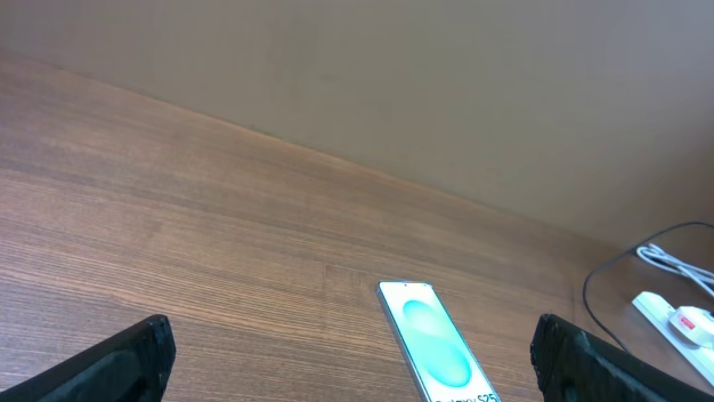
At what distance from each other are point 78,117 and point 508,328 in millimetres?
564

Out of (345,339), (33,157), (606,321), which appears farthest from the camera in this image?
(606,321)

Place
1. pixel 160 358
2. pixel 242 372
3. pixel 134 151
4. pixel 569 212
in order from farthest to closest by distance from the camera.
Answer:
pixel 569 212 → pixel 134 151 → pixel 242 372 → pixel 160 358

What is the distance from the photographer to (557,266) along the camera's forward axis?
594mm

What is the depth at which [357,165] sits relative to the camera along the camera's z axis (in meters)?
0.635

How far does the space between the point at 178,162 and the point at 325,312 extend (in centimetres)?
26.0

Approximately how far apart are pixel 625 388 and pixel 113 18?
65.6 centimetres

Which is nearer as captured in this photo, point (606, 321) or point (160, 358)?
point (160, 358)

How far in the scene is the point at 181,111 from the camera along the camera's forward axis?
56.1 cm

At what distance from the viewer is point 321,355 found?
11.53 inches

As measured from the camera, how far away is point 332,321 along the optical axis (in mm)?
327

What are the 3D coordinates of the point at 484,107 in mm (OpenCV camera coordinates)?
(211, -154, 612)

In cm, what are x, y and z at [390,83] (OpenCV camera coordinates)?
(5.3, -18.4, 58.2)

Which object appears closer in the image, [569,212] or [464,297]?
[464,297]

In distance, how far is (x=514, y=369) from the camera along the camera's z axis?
0.361 metres

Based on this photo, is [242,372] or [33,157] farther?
[33,157]

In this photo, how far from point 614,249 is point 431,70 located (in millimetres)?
556

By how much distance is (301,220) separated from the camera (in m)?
0.437

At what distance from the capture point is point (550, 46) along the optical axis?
569 mm

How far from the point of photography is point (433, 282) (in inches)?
17.08

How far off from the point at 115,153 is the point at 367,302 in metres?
0.324

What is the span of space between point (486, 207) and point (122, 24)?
65.7 cm

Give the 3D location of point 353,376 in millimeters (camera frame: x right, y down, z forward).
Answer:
(-3, 137, 288)
